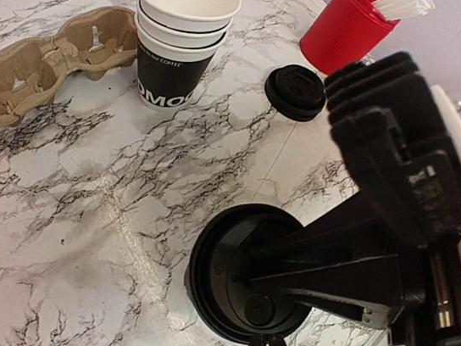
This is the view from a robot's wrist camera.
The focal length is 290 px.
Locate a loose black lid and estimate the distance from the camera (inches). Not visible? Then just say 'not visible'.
(297,92), 14.5 inches
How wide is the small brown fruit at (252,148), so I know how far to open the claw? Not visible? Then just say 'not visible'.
not visible
